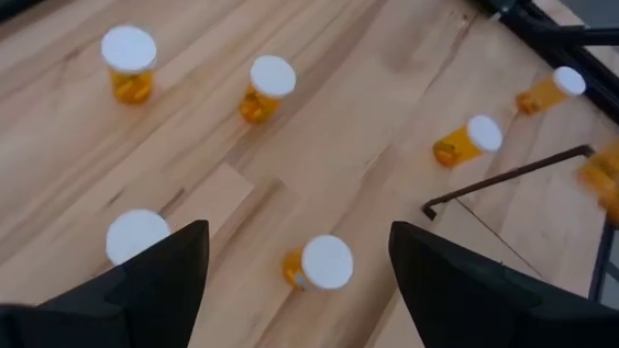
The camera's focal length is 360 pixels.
What would you say the width of the white cap @ column 129, row 47 is in centimeters? Digits only. 4.5
For this image, determine the depth of the white cap @ column 129, row 47. Measure in centimeters. Digits only. 30.8
